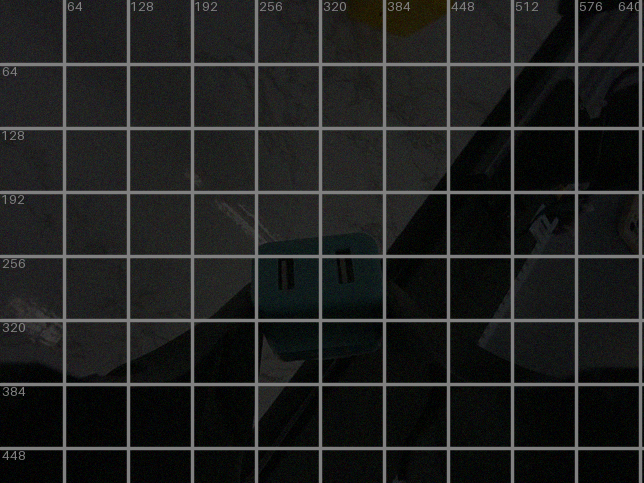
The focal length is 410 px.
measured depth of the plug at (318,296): 118 mm
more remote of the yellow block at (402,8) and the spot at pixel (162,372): the yellow block at (402,8)
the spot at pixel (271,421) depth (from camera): 314 mm
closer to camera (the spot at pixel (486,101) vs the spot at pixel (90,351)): the spot at pixel (90,351)
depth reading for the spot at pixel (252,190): 293 mm
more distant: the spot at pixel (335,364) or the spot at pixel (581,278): the spot at pixel (581,278)
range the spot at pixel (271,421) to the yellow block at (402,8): 331 mm
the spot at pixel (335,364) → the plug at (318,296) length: 241 mm
